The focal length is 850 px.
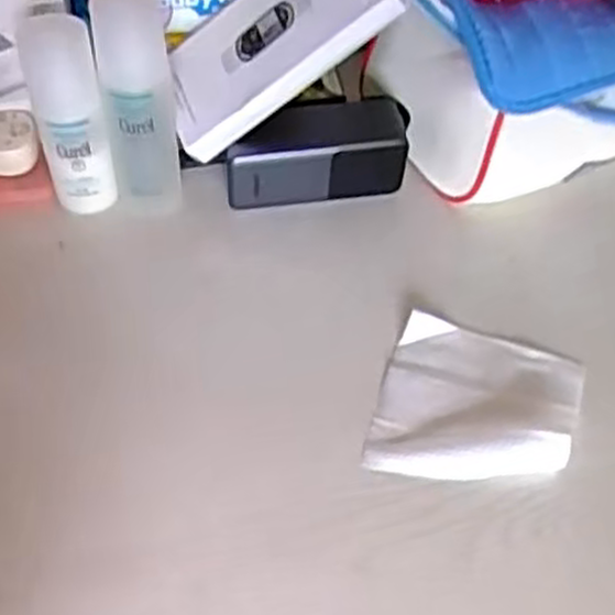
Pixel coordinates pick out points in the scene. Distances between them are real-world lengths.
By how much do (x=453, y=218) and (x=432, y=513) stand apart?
232 mm

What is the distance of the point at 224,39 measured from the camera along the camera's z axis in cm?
60.0

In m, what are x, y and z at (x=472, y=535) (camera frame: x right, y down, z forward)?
(0.095, 0.132, 0.495)

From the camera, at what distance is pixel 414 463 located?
521mm

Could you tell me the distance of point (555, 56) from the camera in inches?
22.56

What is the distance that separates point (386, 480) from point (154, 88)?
11.20 inches

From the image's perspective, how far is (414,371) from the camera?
1.836 ft

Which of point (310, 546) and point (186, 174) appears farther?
point (186, 174)

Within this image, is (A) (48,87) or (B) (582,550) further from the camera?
(A) (48,87)

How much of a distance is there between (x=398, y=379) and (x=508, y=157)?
17.9 centimetres

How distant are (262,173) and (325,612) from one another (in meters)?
0.31

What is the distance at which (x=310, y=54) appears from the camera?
22.23 inches

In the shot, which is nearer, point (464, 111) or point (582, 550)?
point (582, 550)

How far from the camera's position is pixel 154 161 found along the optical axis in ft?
1.95

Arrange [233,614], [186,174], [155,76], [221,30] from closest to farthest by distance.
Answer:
[233,614] < [155,76] < [221,30] < [186,174]

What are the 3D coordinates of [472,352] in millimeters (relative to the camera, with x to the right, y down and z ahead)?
(108, 30, 571)

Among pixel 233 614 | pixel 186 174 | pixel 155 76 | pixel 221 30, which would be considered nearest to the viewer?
pixel 233 614

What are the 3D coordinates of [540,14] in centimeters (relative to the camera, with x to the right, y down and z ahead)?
(15.0, -18.9, 58.5)

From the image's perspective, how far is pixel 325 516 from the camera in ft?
1.65

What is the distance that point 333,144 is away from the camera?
0.62 metres

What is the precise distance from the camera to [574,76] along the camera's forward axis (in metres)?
0.57

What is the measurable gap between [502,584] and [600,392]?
0.481 ft

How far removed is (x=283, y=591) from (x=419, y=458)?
0.12 m
